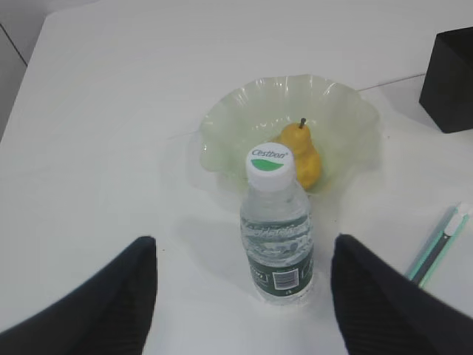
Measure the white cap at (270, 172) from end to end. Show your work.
Physical size ≈ 3.3 cm
Opposite edges: (266, 143), (274, 191)
Apparent size = √((274 − 266)² + (191 − 143)²) = 49 px
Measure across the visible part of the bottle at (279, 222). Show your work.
Physical size ≈ 5.3 cm
Opposite edges: (241, 226), (310, 220)
Apparent size = √((310 − 241)² + (226 − 220)²) = 69 px
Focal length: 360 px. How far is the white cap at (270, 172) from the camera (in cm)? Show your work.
Distance from the camera = focal length × physical size / apparent size = 360 × 3.3 / 49 = 24.2 cm
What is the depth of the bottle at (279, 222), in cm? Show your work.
Distance from the camera = focal length × physical size / apparent size = 360 × 5.3 / 69 = 27.7 cm
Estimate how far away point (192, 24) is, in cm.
78.6
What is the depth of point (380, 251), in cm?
37.3
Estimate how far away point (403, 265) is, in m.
0.359
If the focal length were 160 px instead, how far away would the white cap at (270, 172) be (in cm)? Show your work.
Distance from the camera = focal length × physical size / apparent size = 160 × 3.3 / 49 = 10.8 cm
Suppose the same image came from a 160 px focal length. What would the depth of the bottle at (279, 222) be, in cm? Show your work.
Distance from the camera = focal length × physical size / apparent size = 160 × 5.3 / 69 = 12.3 cm
